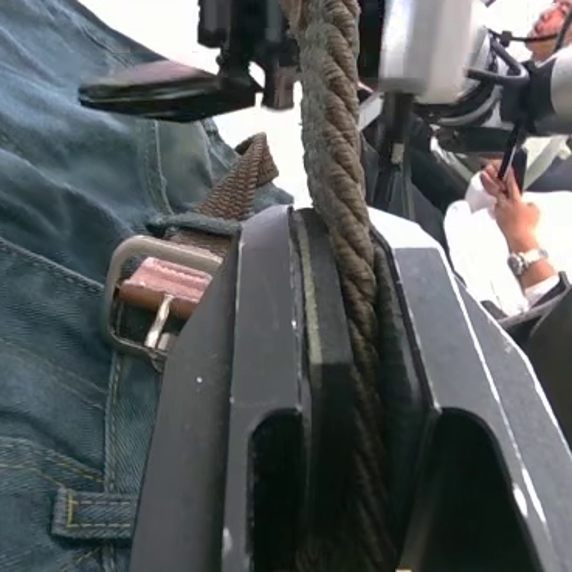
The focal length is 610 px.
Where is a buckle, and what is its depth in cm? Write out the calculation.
Position in the image: (171, 281)
Opposite edges: (119, 345), (174, 243)
Size in the image = √((174 - 119)² + (345 - 243)²) = 116 px
Actual size ≈ 4.3 cm
Depth = focal length · actual size / size in the image = 610 · 4.3 / 116 = 22.6 cm
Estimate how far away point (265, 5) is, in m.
0.235
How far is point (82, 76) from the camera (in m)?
0.355
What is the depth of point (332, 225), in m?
0.073
